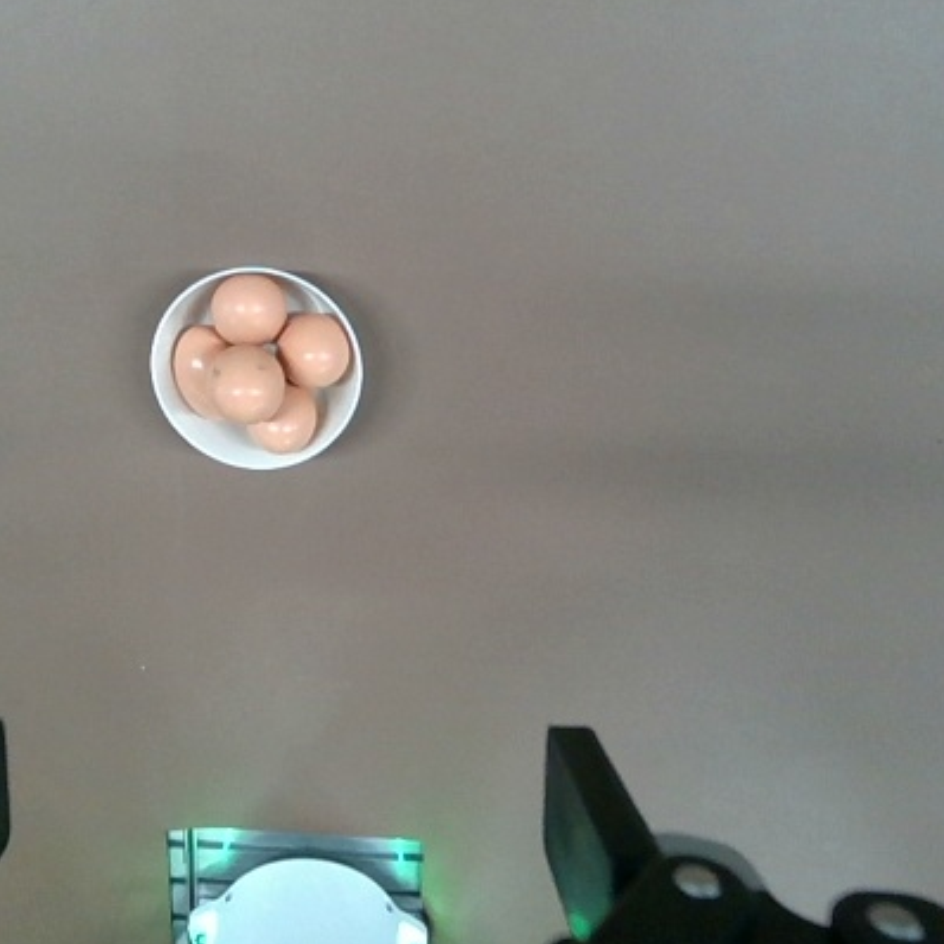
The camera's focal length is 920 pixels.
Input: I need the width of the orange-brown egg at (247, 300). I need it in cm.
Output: About 4.0 cm.
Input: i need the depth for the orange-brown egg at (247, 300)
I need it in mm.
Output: About 500 mm.
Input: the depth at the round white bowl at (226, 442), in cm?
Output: About 54.6 cm.
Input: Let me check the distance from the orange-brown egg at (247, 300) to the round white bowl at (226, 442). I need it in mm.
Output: About 93 mm.
